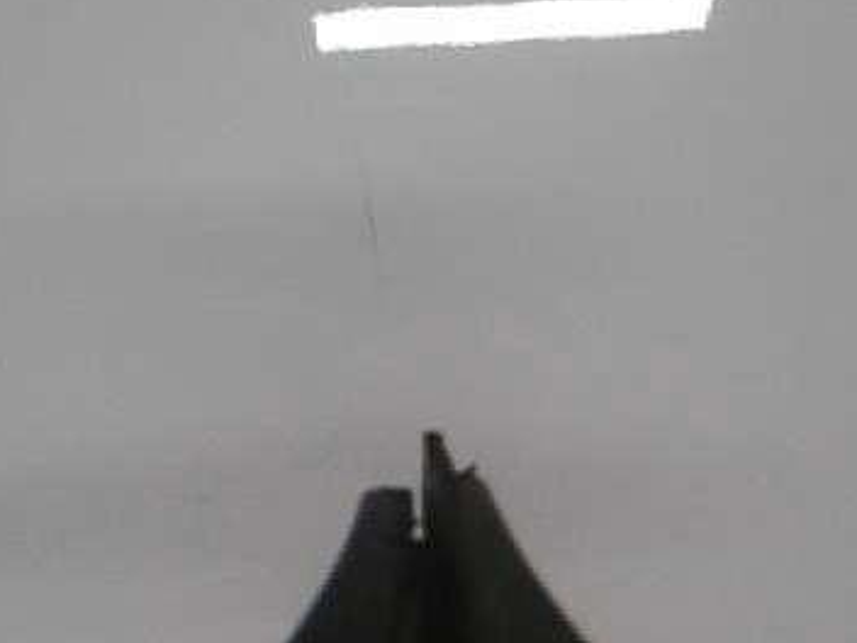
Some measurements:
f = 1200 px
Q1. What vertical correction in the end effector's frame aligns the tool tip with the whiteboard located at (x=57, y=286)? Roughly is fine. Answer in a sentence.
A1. The gripper's vertical error to the whiteboard located at (x=57, y=286), expressed in its own frame, is 0.05 m down.

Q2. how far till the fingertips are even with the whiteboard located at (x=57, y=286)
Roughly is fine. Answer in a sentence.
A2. Along where the gripper points, the separation between its tips and the whiteboard located at (x=57, y=286) is 0.18 m.

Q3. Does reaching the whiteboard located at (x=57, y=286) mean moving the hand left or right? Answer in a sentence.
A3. In the photo, the whiteboard located at (x=57, y=286) is found to the left of the gripper.

